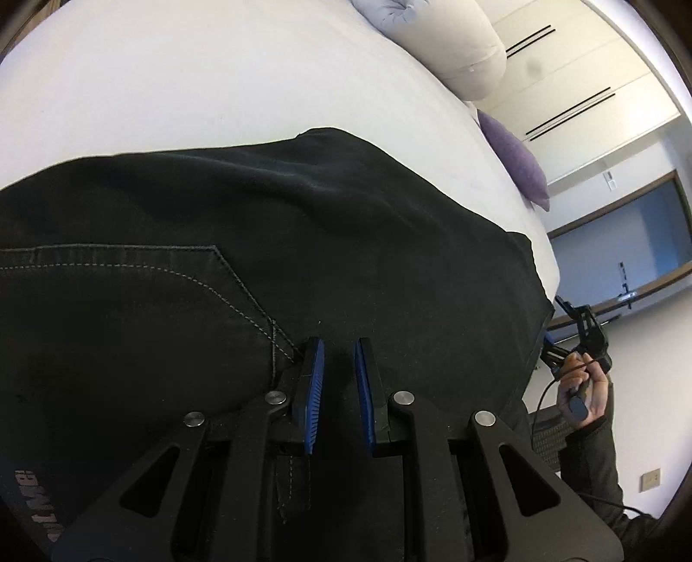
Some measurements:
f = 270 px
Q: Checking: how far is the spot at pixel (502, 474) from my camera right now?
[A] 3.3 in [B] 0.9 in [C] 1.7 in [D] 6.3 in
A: C
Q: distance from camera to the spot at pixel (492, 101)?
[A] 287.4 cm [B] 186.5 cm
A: B
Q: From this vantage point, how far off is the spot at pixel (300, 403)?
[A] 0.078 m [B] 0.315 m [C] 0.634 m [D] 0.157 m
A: A
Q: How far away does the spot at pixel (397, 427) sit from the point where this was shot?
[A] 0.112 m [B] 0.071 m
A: B
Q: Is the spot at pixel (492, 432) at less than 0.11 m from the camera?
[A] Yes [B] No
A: A
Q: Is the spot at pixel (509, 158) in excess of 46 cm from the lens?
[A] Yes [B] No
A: A
